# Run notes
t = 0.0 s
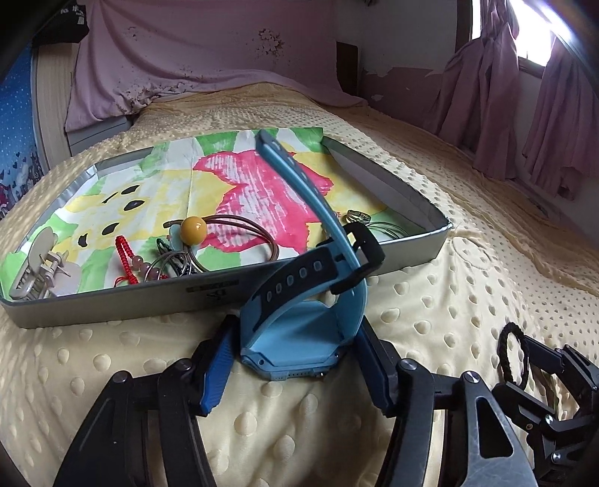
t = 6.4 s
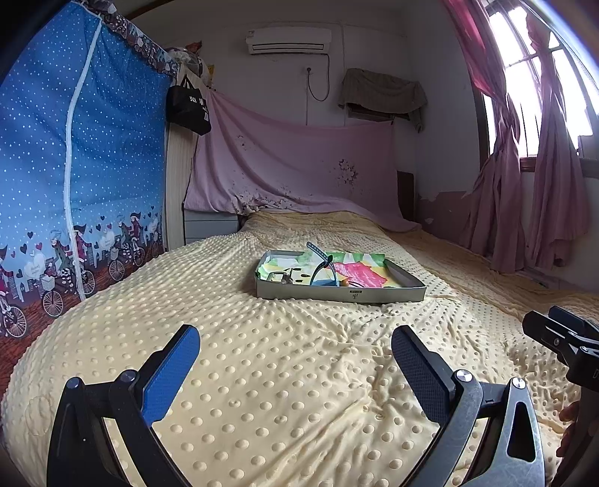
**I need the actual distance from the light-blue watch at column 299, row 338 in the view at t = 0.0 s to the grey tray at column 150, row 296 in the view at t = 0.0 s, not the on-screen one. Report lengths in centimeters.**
approximately 7.2 cm

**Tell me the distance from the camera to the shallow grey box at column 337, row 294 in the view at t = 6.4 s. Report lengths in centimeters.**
approximately 41.4 cm

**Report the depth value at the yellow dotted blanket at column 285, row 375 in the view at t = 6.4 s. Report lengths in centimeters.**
approximately 23.8 cm

